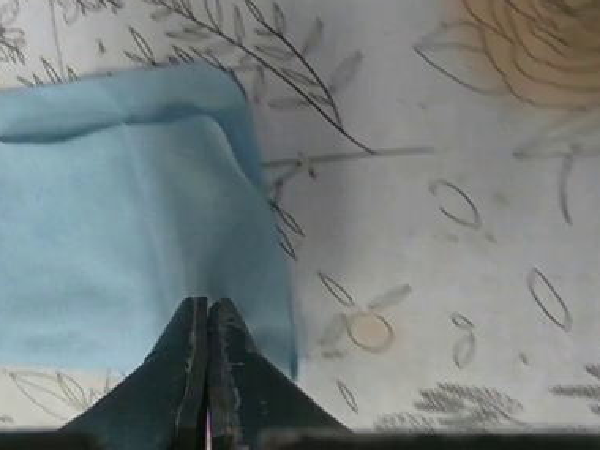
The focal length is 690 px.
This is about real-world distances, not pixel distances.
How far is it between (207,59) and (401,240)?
51 mm

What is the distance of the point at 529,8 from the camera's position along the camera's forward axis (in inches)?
4.40

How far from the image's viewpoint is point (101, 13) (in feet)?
0.431

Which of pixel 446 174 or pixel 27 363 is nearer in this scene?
pixel 446 174

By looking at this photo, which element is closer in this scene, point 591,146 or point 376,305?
point 591,146

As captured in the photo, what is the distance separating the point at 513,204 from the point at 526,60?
0.99 inches

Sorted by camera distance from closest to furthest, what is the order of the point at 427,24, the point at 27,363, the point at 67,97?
the point at 427,24
the point at 67,97
the point at 27,363

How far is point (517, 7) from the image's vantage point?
0.112 m

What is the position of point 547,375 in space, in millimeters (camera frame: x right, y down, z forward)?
(47, 29, 138)

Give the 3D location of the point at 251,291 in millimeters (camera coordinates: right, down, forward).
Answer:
(-11, 14, 148)

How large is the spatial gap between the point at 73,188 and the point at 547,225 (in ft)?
0.319

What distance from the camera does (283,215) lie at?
13.9cm

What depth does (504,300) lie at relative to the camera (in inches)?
5.27

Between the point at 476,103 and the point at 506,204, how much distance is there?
0.019m

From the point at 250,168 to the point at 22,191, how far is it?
57mm

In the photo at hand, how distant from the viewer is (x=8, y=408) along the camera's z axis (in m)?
0.192

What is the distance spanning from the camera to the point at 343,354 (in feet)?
0.490

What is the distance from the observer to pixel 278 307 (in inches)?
5.81

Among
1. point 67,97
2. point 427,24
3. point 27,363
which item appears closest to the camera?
point 427,24

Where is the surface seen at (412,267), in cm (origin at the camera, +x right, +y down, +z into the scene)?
(2.1, 0.8, 13.6)

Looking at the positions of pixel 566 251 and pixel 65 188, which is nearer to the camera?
pixel 566 251

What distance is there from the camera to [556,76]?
0.115 meters
